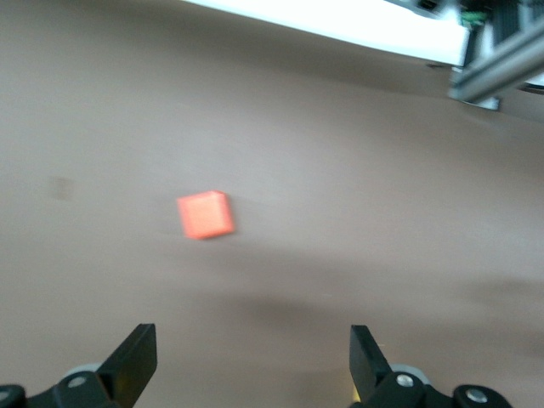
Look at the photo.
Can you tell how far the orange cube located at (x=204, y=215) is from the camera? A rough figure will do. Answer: 0.39 m.
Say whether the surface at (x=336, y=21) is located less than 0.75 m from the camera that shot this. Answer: Yes.
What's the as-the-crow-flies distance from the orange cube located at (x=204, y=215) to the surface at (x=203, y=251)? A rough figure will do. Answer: 0.07 m.
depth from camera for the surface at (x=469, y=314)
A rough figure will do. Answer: 0.46 m.
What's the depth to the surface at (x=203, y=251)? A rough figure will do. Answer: 0.44 m.
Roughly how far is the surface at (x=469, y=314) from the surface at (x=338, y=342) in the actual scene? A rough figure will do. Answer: 0.19 m.
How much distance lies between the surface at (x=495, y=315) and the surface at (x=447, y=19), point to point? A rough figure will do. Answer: 0.41 m.
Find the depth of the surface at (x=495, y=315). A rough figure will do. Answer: 0.46 m.
